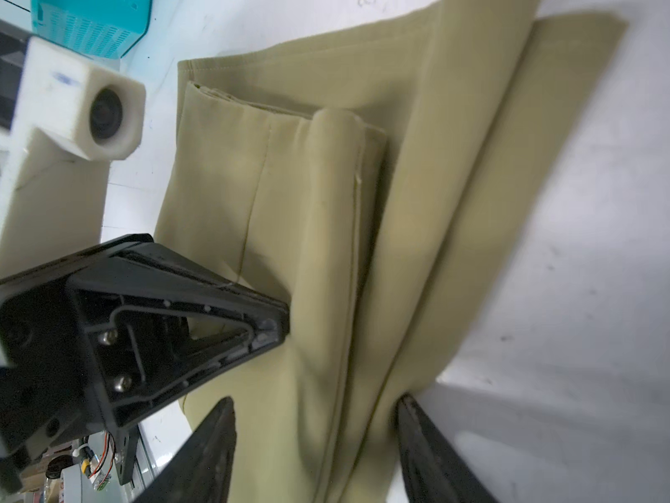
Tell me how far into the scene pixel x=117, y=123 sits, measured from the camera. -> Somewhere near 10.7 centimetres.
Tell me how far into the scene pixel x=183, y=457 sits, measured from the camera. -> Somewhere near 6.6 centimetres.
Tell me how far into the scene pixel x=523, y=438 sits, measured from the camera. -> Somewhere near 7.9 centimetres.
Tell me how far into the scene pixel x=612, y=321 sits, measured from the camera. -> Somewhere near 6.9 centimetres.
